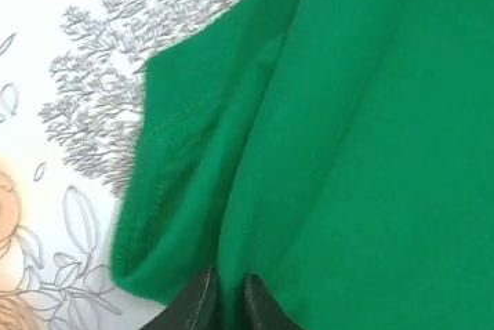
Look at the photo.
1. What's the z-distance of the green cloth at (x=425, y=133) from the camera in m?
0.16
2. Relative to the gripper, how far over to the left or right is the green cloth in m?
0.06 to the right
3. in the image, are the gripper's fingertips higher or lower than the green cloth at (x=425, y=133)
lower
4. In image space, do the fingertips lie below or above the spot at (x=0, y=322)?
above
